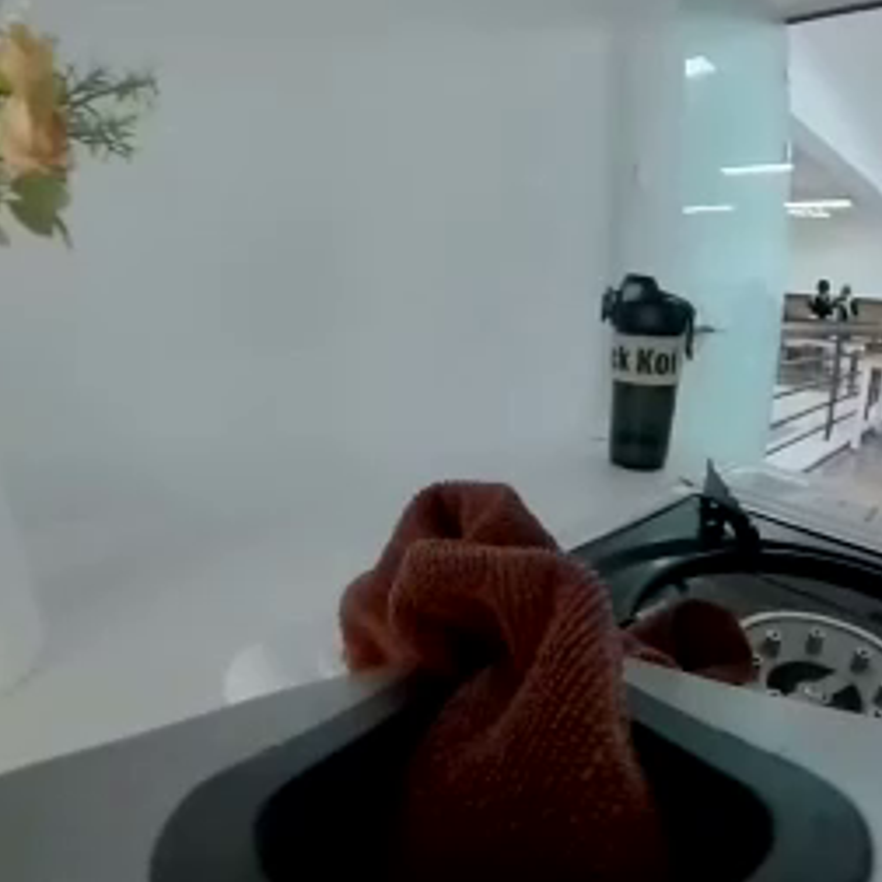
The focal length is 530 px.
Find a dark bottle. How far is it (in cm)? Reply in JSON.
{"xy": [652, 330], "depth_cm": 54.1}
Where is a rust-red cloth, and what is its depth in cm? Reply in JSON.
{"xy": [537, 642], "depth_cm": 8.3}
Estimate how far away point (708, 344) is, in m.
1.720
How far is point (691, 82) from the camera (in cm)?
141.2
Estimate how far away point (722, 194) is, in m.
1.604
